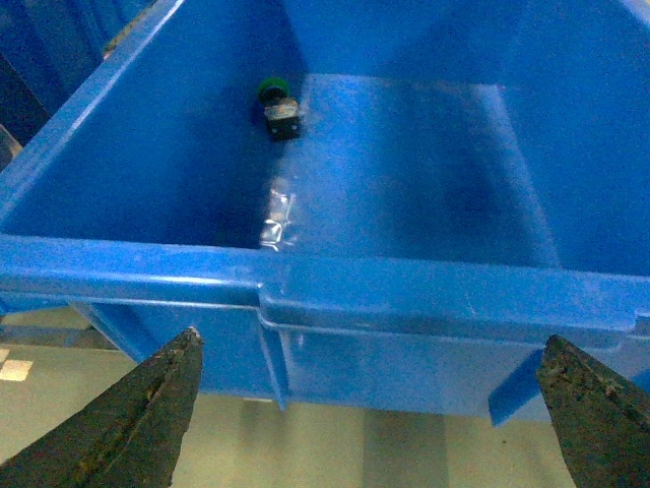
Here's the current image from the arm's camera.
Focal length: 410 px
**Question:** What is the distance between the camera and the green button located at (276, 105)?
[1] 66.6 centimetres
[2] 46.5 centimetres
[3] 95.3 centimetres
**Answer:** 2

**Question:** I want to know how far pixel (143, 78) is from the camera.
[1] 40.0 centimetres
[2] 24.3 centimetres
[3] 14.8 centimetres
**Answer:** 2

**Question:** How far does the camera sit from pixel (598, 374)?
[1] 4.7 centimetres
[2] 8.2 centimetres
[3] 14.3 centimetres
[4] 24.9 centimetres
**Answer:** 2

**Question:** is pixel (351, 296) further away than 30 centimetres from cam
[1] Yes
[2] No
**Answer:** 2

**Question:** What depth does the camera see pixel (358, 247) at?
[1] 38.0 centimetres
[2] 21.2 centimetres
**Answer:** 1

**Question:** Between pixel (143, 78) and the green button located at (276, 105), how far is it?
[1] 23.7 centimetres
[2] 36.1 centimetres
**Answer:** 1

